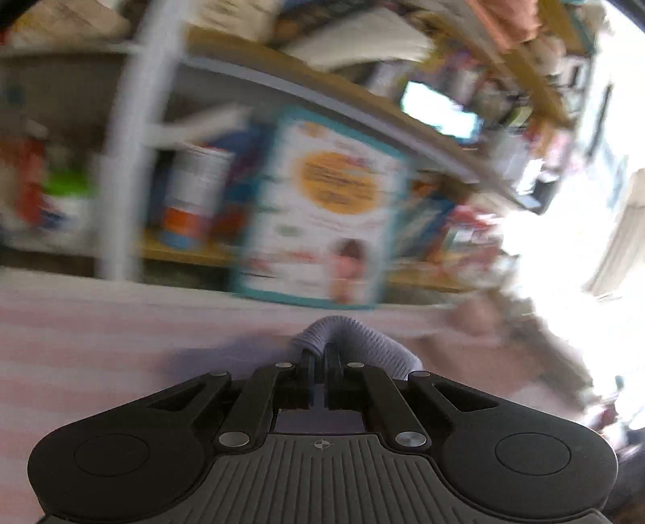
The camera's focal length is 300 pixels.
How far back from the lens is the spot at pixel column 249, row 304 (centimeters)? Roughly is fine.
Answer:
approx. 40 cm
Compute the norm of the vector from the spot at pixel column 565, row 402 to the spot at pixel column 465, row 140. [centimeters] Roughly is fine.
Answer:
approx. 58 cm
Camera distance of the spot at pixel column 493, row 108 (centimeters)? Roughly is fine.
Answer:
approx. 47 cm
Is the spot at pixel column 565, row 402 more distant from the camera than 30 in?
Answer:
no
